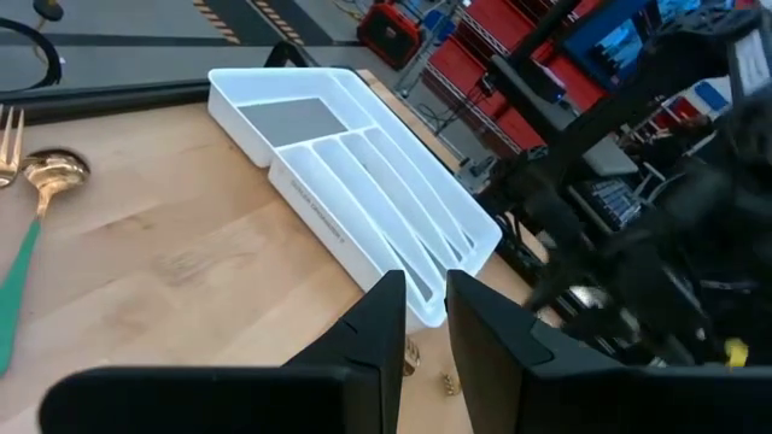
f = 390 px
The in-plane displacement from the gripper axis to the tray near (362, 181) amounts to 4.7 cm to the left and 7.0 cm down.
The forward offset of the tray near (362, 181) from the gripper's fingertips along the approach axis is 40.1 cm.
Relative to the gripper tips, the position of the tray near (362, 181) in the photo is higher.
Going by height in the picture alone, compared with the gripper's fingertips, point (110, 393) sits lower.
